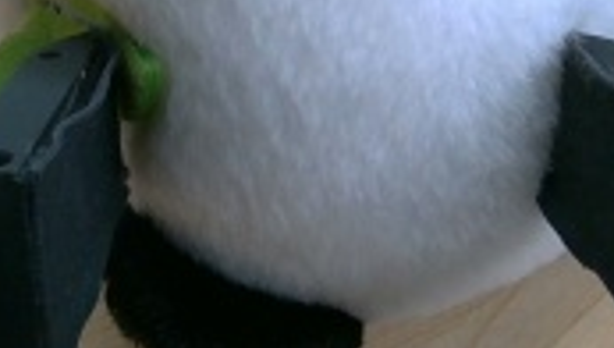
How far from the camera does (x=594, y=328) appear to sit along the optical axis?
0.18 m

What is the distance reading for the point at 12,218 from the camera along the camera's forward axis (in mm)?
67

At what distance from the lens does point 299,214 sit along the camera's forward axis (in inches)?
4.06

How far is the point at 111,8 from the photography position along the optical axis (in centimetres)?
8.8

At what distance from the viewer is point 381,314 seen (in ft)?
0.39

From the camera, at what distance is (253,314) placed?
0.369 ft

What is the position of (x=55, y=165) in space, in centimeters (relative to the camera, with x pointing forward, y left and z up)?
(7.0, 2.3, 0.1)

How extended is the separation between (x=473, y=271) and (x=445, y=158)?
0.02 meters

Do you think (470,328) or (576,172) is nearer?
(576,172)

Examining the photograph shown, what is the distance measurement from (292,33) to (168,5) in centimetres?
1.5

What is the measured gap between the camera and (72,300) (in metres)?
0.08

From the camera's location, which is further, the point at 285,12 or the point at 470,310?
the point at 470,310

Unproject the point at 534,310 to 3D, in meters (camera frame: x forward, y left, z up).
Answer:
(0.174, -0.049, -0.029)

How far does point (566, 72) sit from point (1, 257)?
64 mm

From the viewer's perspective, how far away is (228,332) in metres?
0.11

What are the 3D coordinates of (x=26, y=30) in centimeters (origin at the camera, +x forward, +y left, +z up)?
(10.0, 3.8, 1.9)

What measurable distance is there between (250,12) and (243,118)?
1.4 cm

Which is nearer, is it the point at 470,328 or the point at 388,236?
the point at 388,236

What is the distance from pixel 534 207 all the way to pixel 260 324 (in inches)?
1.62

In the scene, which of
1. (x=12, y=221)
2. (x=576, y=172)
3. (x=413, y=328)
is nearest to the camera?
(x=12, y=221)

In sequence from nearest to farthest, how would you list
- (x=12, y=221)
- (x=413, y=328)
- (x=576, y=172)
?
(x=12, y=221), (x=576, y=172), (x=413, y=328)

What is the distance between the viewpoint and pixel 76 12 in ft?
0.31
